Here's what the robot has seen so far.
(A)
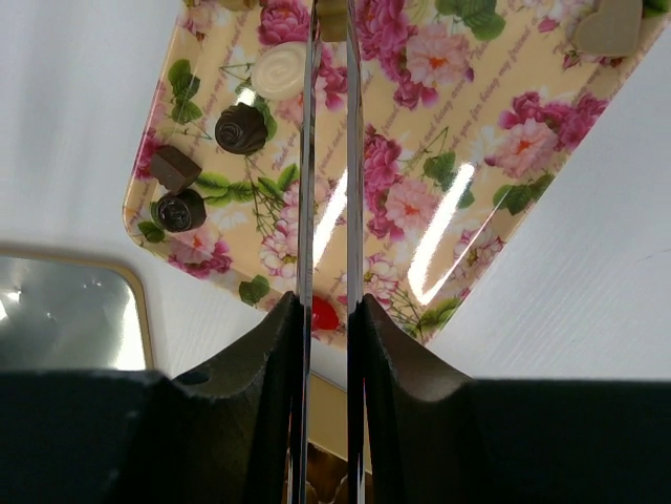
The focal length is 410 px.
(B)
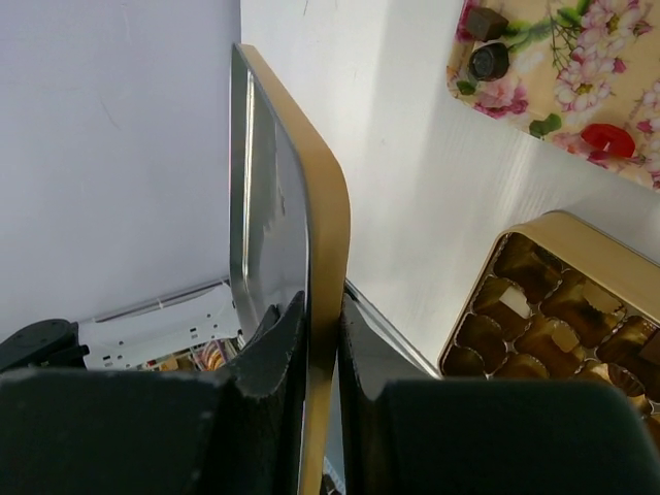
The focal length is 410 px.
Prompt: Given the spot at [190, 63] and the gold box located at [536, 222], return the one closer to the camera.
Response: the gold box located at [536, 222]

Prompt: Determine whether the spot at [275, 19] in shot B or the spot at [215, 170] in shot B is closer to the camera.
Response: the spot at [275, 19] in shot B

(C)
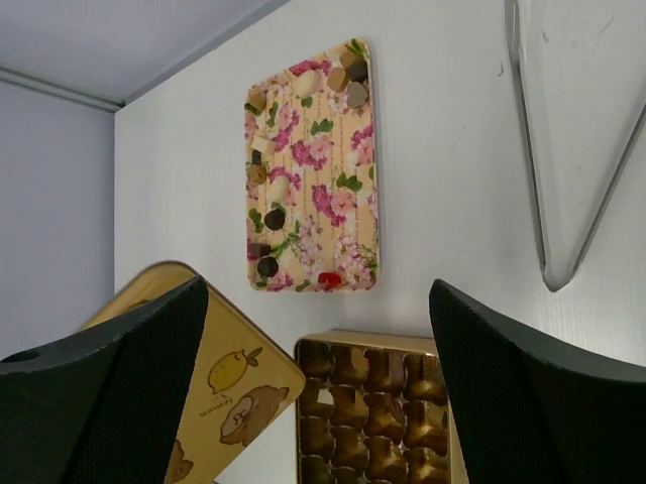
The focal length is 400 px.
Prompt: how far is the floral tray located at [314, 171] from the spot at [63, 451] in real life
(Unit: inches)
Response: ~17.8 inches

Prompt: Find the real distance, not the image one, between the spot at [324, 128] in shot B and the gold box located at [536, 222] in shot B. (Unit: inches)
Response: ~12.9 inches

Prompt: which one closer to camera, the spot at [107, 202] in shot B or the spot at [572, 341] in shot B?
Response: the spot at [572, 341] in shot B

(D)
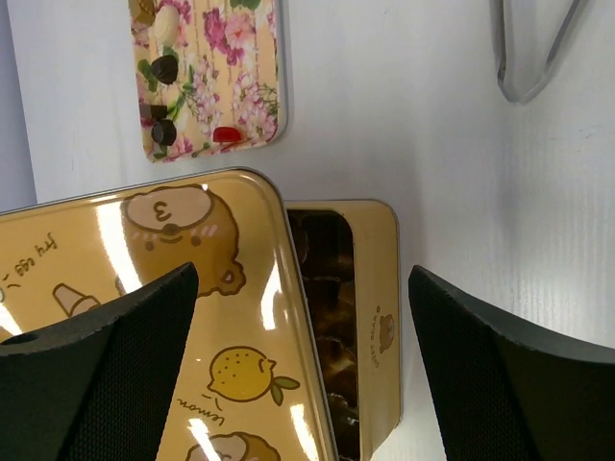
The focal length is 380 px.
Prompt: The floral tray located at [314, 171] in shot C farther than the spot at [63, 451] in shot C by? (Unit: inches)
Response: ~17.0 inches

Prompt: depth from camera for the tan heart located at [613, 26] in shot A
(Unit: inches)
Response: ~7.5 inches

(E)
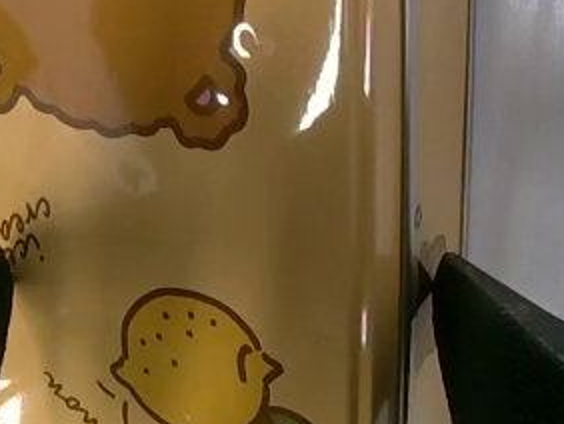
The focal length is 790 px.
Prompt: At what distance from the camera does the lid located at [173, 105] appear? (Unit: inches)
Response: ~4.8 inches

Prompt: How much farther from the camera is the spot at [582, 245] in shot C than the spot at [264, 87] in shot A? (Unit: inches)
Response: 4.0 inches

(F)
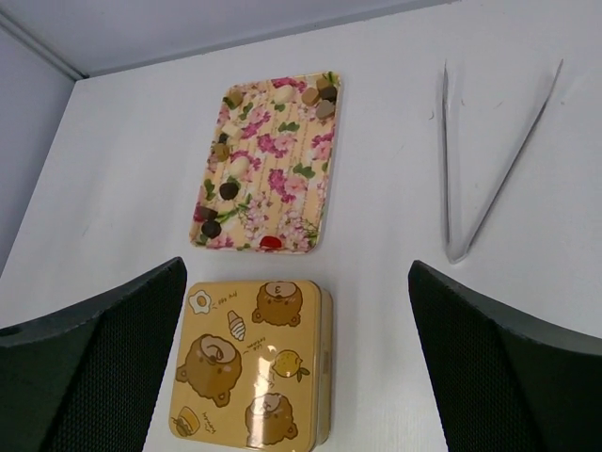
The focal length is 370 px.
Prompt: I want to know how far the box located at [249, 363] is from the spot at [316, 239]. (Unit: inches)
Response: ~7.0 inches

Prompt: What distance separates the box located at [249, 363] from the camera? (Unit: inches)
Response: ~16.3 inches

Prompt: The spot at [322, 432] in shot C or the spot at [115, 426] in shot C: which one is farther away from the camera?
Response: the spot at [322, 432] in shot C

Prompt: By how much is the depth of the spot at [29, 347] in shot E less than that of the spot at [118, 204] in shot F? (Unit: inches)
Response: 20.3 inches

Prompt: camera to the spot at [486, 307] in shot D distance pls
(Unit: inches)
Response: ~4.0 inches

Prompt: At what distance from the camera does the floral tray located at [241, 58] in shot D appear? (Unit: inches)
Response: ~13.0 inches

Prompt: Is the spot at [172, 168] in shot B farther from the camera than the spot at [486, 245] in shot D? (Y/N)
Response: Y

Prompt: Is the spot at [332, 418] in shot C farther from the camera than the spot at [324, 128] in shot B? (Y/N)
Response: N

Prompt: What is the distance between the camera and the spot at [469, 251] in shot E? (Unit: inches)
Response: ~6.7 inches

